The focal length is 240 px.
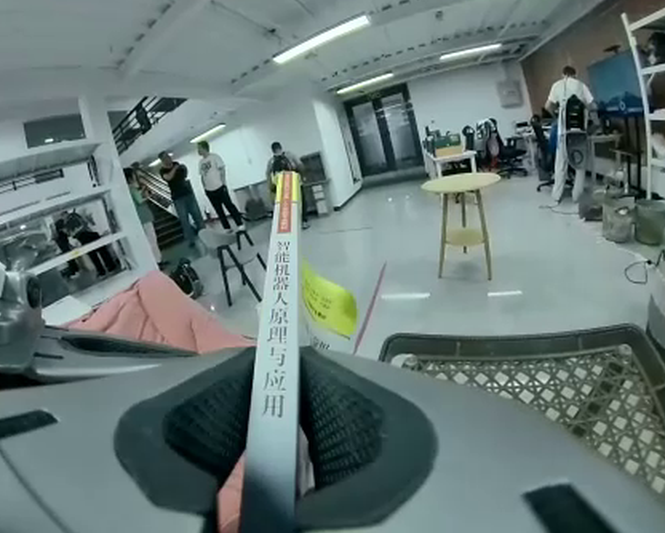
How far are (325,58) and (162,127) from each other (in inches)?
153.08

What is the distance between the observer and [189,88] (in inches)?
99.51

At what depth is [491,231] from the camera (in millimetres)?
2509

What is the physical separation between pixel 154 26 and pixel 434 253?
3.568 m

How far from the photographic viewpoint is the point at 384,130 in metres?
5.565

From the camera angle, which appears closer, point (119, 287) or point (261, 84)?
point (119, 287)

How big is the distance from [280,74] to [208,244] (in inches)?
144.47

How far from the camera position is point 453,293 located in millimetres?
1788

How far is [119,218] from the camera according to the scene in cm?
180.6

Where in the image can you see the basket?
(544, 343)

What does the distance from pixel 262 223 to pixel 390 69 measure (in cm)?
440.2

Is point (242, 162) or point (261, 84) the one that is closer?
point (261, 84)

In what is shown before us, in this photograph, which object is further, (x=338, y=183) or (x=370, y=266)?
(x=338, y=183)

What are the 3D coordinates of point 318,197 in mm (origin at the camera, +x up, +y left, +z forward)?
(1378, 251, 4723)

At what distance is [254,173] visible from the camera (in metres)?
5.161

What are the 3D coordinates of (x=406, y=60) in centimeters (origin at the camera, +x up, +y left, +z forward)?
(402.8, -170.5, 382.9)

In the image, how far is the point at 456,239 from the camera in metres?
1.925

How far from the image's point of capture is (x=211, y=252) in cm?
202.8
